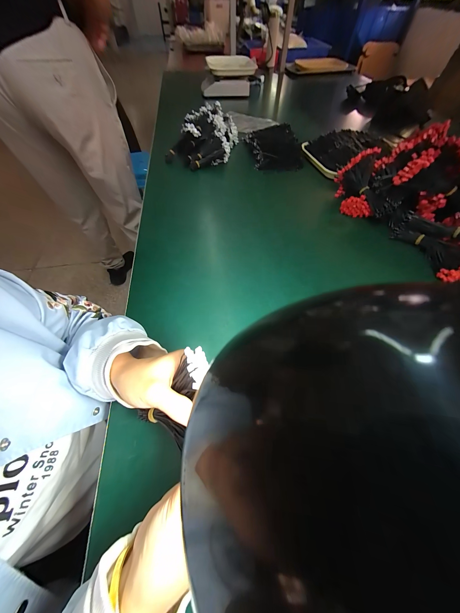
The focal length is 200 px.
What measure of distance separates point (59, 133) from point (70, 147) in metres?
0.04

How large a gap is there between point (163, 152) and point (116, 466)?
75.5 cm

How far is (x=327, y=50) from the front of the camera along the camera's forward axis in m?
1.34

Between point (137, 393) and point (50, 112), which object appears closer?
point (137, 393)

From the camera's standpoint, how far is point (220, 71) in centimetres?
91.1

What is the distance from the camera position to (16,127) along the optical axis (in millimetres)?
560

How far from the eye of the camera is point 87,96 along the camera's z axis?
534 millimetres

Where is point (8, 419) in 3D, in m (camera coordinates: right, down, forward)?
(-0.197, 0.101, 0.174)

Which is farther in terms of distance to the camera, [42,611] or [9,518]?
[42,611]

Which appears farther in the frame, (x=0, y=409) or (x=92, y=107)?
(x=92, y=107)

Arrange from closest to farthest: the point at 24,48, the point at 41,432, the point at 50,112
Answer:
1. the point at 41,432
2. the point at 24,48
3. the point at 50,112

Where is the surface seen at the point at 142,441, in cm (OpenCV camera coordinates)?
(-10.5, 16.2, 23.5)

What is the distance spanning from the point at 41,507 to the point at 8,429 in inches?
3.88

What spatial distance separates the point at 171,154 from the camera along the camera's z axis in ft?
1.96

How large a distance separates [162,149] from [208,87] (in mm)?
655

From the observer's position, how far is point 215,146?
59.0 cm

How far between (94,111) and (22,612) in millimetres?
948

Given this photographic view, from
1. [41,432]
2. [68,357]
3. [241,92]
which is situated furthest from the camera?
[241,92]

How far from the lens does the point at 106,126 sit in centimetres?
59.8

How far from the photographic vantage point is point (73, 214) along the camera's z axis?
33.62 inches

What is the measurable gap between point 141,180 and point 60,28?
0.74 metres

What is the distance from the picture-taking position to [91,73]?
520 millimetres

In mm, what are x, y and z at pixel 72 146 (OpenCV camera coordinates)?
(-483, -491, 602)
